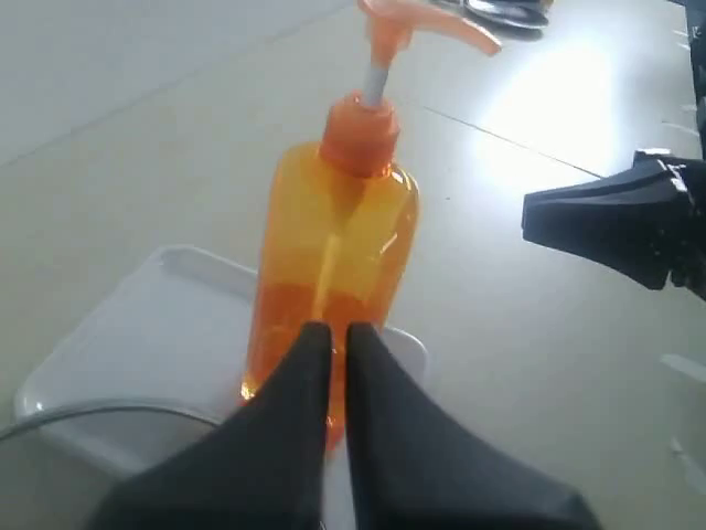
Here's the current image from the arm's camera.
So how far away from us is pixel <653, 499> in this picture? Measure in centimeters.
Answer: 39.7
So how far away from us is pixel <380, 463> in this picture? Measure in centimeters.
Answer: 6.6
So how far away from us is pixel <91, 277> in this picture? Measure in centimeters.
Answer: 45.6
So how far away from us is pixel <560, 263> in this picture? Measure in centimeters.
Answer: 58.7
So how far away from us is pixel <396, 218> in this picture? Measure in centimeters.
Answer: 26.2
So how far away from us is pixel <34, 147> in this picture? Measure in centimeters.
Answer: 56.1
